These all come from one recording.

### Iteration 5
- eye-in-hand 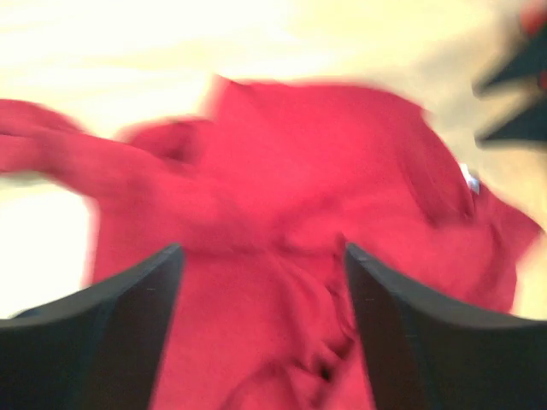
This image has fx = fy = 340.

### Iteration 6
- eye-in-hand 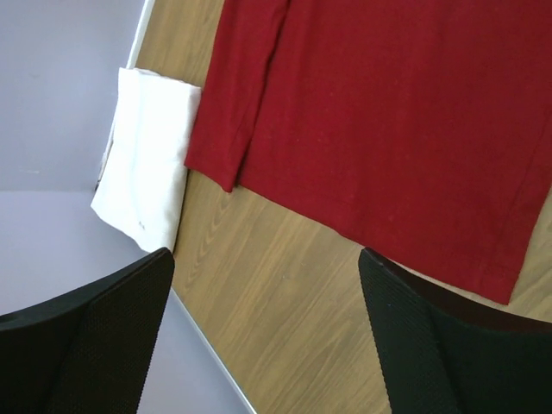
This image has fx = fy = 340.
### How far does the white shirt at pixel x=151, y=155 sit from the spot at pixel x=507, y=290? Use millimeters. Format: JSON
{"result_mm": 440}

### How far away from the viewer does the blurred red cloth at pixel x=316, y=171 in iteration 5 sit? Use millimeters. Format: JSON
{"result_mm": 316}

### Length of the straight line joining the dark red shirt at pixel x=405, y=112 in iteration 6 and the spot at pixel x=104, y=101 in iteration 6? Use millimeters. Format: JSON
{"result_mm": 542}

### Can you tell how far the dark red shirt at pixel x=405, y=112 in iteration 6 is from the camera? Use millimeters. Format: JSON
{"result_mm": 289}

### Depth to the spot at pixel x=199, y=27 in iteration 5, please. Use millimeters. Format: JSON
{"result_mm": 299}

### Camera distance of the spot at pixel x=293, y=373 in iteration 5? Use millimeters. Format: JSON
{"result_mm": 292}

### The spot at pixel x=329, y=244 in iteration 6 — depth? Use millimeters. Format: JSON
{"result_mm": 344}

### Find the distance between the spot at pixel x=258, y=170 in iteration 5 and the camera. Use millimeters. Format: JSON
{"result_mm": 299}

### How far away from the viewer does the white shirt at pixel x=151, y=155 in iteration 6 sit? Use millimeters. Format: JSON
{"result_mm": 477}

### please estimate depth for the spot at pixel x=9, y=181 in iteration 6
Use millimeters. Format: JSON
{"result_mm": 585}

